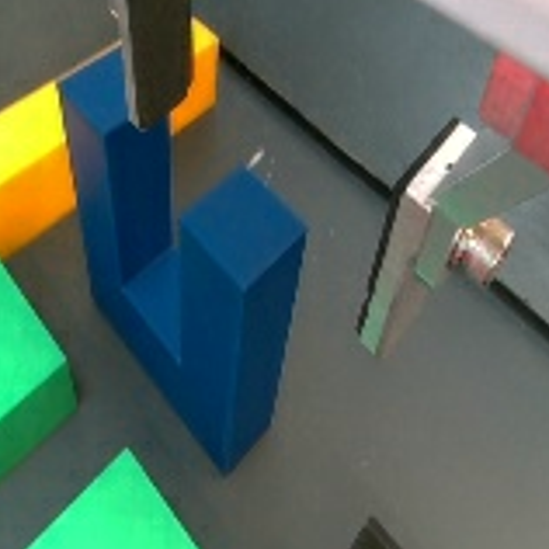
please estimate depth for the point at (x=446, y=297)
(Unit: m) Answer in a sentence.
The camera is separated from the point at (x=446, y=297) by 0.307 m.
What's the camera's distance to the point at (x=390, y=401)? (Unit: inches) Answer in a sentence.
The distance between the lens and the point at (x=390, y=401) is 10.6 in.
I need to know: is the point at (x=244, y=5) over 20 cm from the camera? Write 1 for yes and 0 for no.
1
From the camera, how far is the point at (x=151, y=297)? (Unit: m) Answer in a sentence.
From the lens, the point at (x=151, y=297) is about 0.237 m away.
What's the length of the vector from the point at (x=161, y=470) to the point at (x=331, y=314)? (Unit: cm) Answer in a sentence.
Taking depth into account, the point at (x=161, y=470) and the point at (x=331, y=314) are 10.9 cm apart.
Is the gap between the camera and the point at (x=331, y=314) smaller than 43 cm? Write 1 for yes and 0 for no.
1
